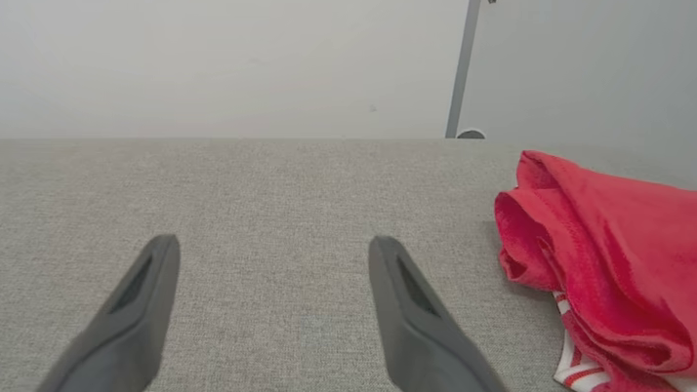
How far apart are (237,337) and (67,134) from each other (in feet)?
1.707

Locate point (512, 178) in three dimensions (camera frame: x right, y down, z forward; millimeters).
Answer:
(125, -14, 399)

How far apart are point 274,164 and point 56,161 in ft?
0.602

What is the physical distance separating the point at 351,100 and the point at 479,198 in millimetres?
313

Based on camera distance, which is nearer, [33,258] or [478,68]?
[33,258]

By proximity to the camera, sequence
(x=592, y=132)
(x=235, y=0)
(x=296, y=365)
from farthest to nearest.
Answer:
(x=592, y=132) → (x=235, y=0) → (x=296, y=365)

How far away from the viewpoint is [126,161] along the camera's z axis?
14.66 inches

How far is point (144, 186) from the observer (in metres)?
0.340

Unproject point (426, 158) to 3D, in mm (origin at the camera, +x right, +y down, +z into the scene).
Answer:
(63, -32, 414)

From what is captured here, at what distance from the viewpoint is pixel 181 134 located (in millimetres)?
631

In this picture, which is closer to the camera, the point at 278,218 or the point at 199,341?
the point at 199,341

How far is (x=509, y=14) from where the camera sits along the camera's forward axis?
652 mm

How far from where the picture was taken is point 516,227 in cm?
30.0

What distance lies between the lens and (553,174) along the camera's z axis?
30.5cm

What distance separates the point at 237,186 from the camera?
34.9 cm

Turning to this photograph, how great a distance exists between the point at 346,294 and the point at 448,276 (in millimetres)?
62

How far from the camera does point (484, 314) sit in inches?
10.75

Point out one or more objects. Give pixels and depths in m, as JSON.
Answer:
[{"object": "garment", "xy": [679, 294], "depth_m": 0.245}]
